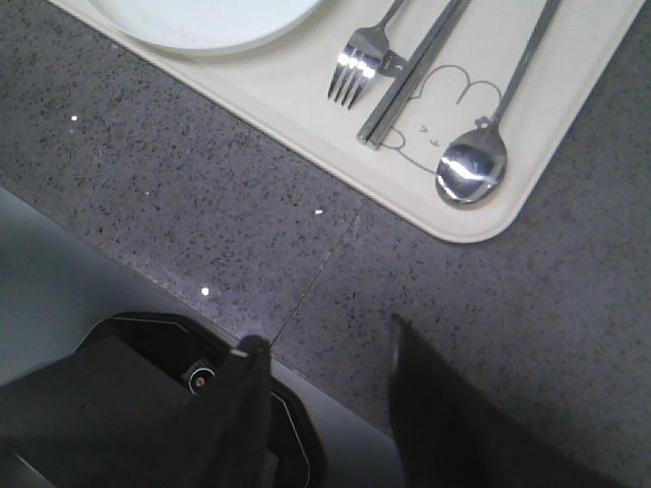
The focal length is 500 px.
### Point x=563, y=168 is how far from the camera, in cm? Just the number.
29.7

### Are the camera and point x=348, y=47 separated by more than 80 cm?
no

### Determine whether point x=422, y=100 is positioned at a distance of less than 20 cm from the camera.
no

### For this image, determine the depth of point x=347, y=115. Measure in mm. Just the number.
308

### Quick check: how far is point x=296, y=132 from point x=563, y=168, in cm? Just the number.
15.9

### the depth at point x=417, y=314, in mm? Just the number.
279

